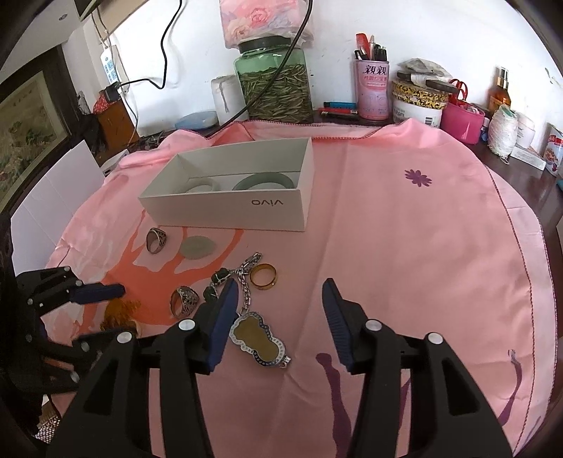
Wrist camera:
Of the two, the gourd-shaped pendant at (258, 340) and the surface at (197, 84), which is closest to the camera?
The gourd-shaped pendant at (258, 340) is in front.
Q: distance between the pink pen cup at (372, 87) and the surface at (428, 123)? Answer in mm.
About 115 mm, straight-line.
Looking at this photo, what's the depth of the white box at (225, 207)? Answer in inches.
Its depth is about 7.4 in.
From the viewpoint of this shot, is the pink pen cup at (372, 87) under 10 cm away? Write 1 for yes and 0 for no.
0
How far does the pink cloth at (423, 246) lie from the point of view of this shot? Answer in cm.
That's 15.4 cm.
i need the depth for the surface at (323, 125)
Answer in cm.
30.9 cm or so.
